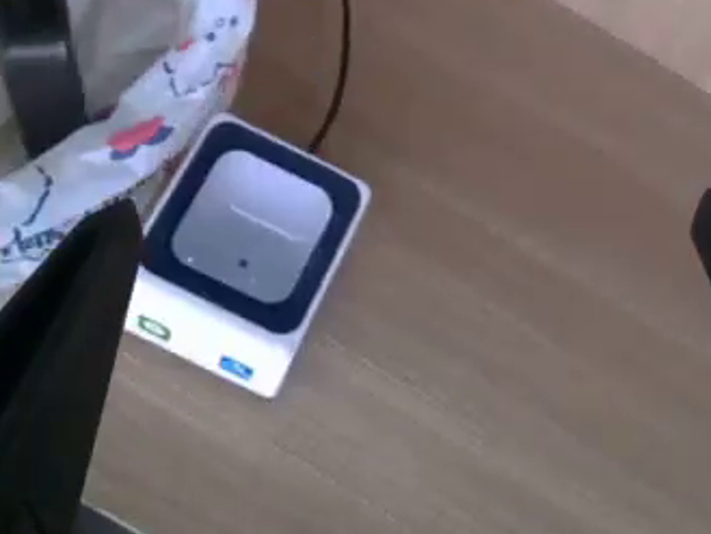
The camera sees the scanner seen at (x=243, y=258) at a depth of 34.3 centimeters.
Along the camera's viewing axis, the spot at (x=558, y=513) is 39.1 centimeters out.
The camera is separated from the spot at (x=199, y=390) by 37.2 centimeters.
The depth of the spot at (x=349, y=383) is 39.2 centimeters.
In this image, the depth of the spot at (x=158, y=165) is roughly 33.6 centimeters.
